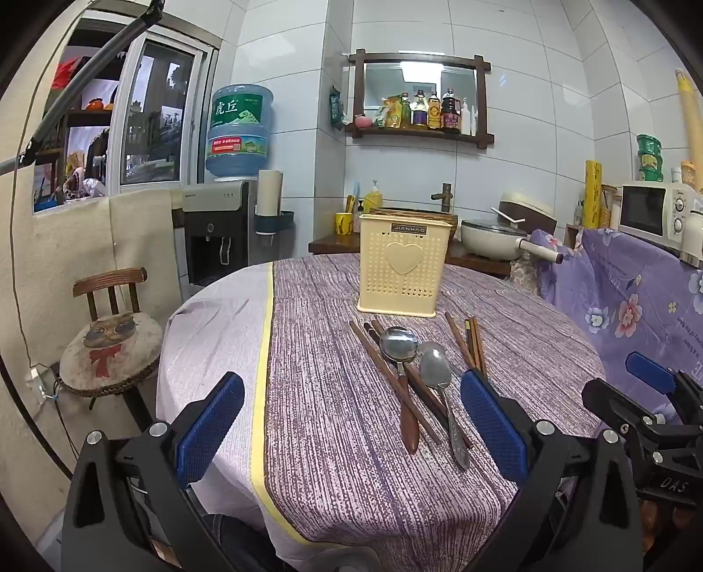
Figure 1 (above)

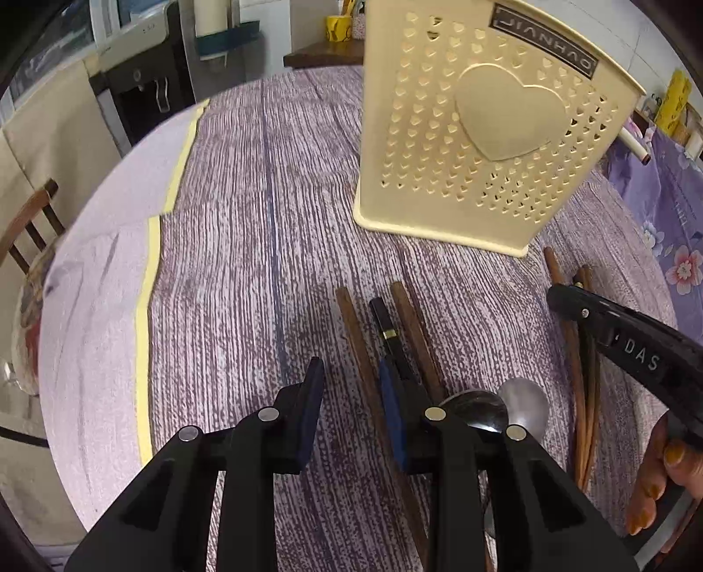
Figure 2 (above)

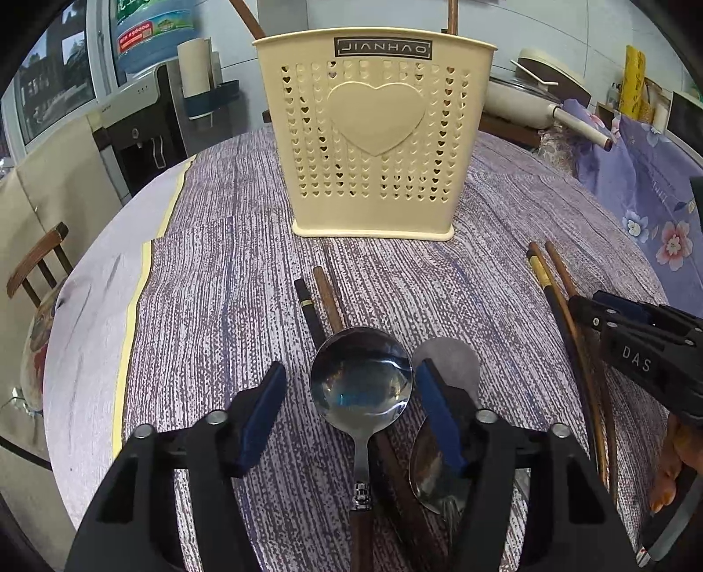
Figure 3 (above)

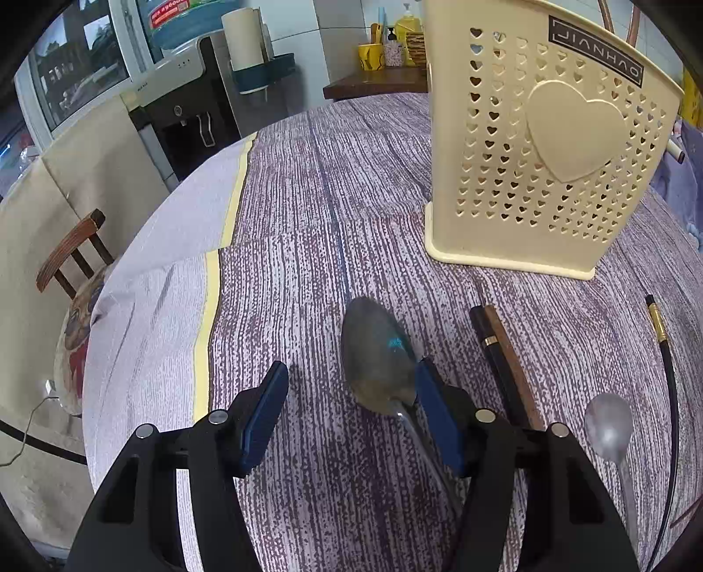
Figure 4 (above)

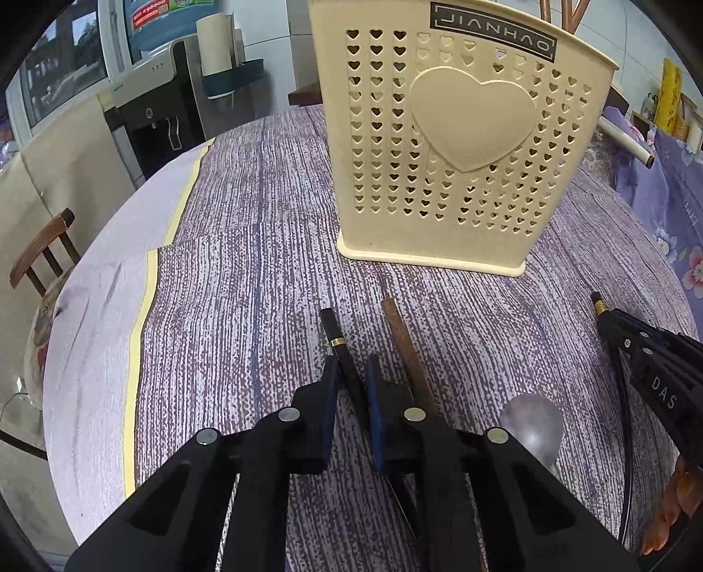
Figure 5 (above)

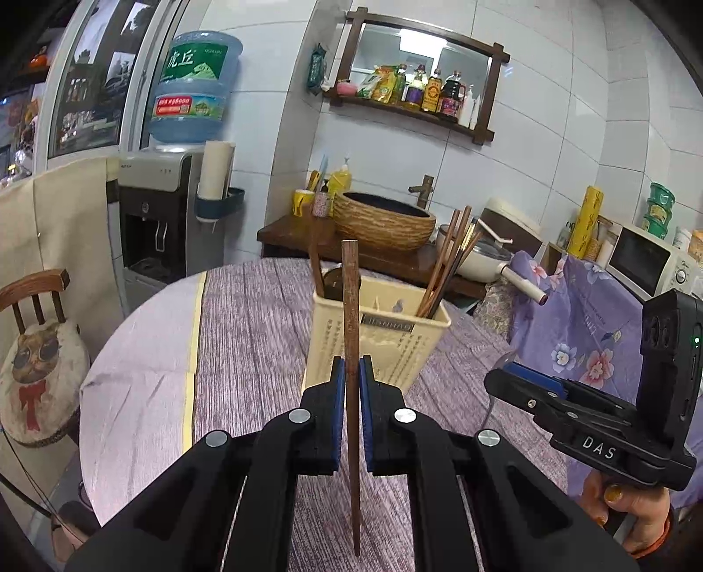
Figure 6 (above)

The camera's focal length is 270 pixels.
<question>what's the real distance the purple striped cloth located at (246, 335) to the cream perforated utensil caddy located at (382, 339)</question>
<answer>~0.237 m</answer>
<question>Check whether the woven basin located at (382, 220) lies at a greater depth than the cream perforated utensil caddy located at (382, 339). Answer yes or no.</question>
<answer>Yes</answer>
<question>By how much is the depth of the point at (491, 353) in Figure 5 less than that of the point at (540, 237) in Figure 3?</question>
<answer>0.082 m</answer>
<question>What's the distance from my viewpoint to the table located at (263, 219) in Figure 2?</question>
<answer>~0.172 m</answer>
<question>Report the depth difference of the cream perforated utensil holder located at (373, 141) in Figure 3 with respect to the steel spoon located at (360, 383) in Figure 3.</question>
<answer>~0.037 m</answer>
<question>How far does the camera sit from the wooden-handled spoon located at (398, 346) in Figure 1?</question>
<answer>~0.307 m</answer>
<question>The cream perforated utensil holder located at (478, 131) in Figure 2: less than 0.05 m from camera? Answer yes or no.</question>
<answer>No</answer>
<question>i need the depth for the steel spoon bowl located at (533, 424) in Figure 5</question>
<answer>~0.103 m</answer>
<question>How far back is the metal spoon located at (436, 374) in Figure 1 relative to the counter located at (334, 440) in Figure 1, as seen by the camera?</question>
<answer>~0.077 m</answer>
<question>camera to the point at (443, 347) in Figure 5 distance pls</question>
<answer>~0.132 m</answer>
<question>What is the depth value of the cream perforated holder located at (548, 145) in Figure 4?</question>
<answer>~0.080 m</answer>
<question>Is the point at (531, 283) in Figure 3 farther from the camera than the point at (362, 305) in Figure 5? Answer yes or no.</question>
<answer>Yes</answer>
